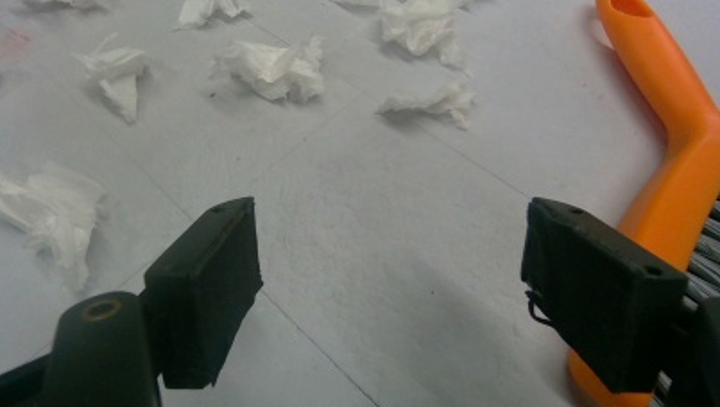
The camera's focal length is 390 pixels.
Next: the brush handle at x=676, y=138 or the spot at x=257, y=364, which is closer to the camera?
Going with the spot at x=257, y=364.
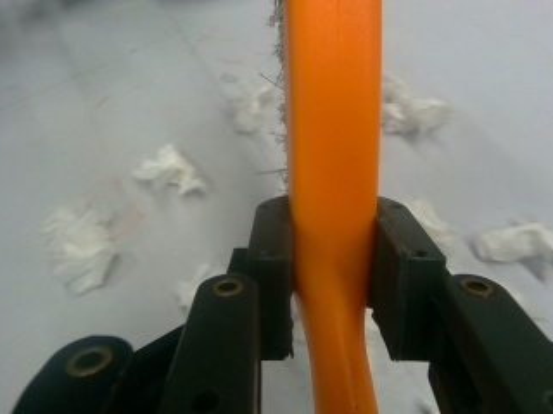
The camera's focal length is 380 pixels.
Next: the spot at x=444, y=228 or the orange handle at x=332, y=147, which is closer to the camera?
Going with the orange handle at x=332, y=147.
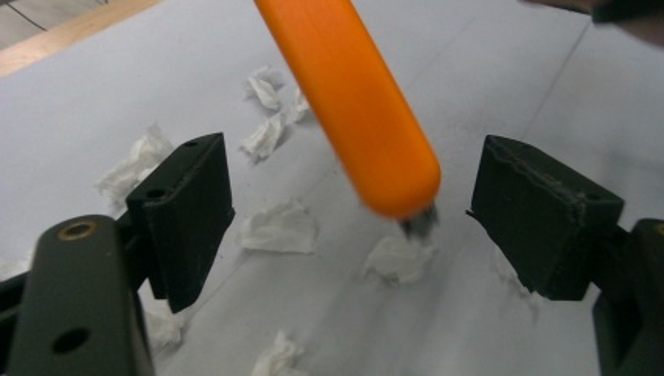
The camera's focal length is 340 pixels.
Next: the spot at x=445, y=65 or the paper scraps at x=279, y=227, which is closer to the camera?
Going with the paper scraps at x=279, y=227.
